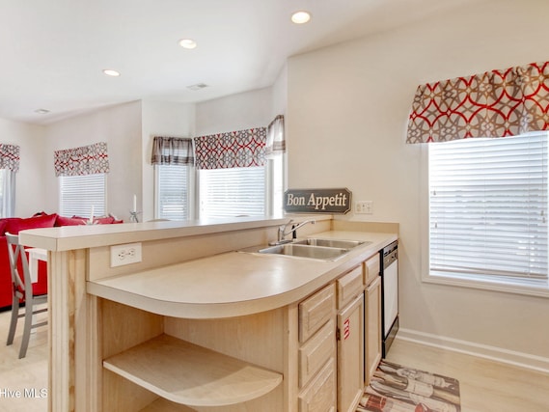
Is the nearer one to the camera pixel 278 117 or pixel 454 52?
pixel 454 52

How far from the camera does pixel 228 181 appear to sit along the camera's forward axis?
14.0 feet

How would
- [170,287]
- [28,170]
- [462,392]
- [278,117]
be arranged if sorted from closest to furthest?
[170,287]
[462,392]
[278,117]
[28,170]

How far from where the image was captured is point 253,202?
4022mm

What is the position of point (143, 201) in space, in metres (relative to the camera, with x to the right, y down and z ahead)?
(-1.93, -0.07, 4.28)

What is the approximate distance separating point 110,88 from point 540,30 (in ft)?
14.7

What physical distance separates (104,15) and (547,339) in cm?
419

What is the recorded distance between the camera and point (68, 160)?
17.5ft

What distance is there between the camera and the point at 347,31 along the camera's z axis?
267 cm

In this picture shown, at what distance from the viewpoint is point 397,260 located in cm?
257

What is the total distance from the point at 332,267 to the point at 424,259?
1619 mm

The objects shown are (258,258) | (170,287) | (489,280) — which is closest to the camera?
(170,287)

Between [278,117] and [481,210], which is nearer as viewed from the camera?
[481,210]

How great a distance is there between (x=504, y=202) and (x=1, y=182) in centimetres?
724

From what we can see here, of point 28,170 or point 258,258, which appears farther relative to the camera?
point 28,170

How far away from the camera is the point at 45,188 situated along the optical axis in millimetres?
5780

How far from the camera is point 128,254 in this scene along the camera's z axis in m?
1.15

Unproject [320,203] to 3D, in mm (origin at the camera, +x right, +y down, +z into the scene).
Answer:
(465, -30, 2970)

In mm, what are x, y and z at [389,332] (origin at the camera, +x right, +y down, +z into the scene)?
(871, 960, 2252)

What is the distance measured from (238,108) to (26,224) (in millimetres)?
3033

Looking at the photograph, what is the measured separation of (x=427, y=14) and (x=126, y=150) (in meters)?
4.17

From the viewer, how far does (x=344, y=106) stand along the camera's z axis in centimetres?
286

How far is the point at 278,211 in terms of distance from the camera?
12.4 feet
